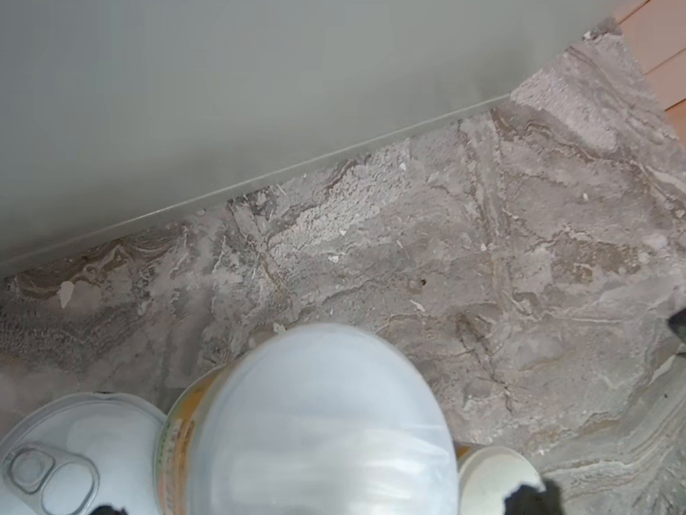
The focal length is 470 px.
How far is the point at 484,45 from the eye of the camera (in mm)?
266

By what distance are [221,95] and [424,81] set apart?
0.461 ft

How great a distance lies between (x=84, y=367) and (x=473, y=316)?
0.26 meters

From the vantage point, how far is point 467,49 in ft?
0.85

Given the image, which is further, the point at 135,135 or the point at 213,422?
the point at 135,135

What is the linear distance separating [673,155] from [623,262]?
17.3 centimetres

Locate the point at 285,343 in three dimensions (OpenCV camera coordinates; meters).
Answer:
(-0.016, 0.022, 0.128)

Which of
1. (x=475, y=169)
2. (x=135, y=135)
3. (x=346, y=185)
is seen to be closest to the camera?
(x=135, y=135)

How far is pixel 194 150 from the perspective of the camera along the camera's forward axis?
0.20 metres

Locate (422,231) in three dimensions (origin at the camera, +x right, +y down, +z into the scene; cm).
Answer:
(5.7, -1.8, 35.0)

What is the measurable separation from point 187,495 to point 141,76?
0.11 m

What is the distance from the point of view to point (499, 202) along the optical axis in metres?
0.40

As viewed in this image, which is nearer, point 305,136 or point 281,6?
point 281,6

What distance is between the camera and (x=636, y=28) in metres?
0.62

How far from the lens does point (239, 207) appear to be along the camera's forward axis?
0.29 m

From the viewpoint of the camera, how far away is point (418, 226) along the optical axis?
0.35m

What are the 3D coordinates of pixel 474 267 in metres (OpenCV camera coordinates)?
(0.098, 0.007, 0.364)

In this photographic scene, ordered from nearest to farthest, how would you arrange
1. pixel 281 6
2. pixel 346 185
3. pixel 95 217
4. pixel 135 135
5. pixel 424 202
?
pixel 281 6, pixel 135 135, pixel 95 217, pixel 346 185, pixel 424 202

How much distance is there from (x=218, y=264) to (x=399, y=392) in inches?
6.58

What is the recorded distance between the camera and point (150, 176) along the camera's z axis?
0.664ft

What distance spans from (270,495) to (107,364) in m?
0.16

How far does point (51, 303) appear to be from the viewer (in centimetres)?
22.9

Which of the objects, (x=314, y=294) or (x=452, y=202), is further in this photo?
(x=452, y=202)
